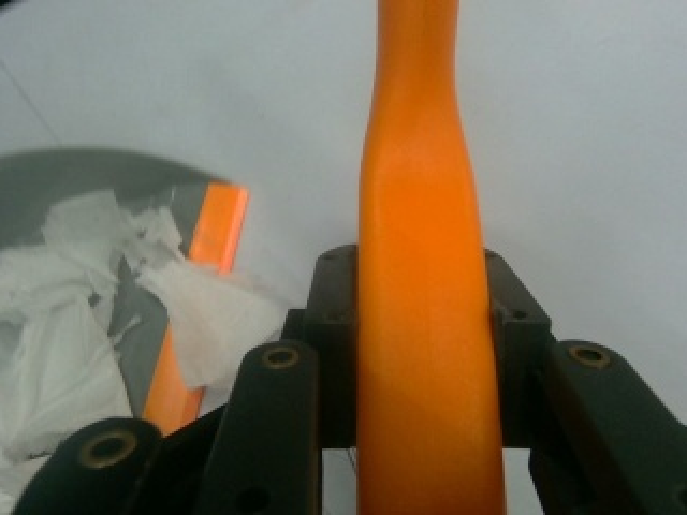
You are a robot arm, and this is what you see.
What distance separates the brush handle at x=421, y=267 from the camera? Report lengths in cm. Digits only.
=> 8.3
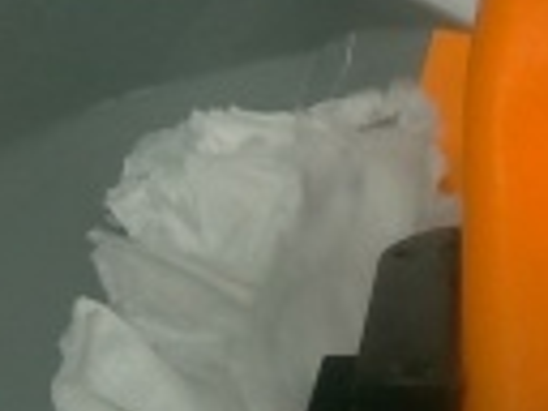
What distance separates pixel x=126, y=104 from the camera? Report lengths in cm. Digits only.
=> 21.9
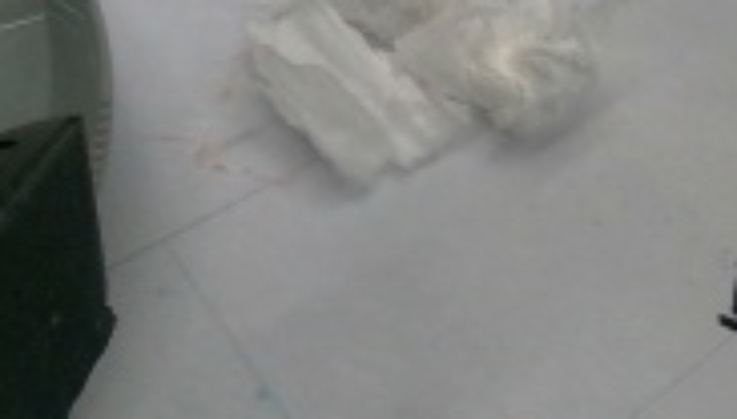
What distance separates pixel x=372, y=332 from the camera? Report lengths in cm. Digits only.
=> 18.9
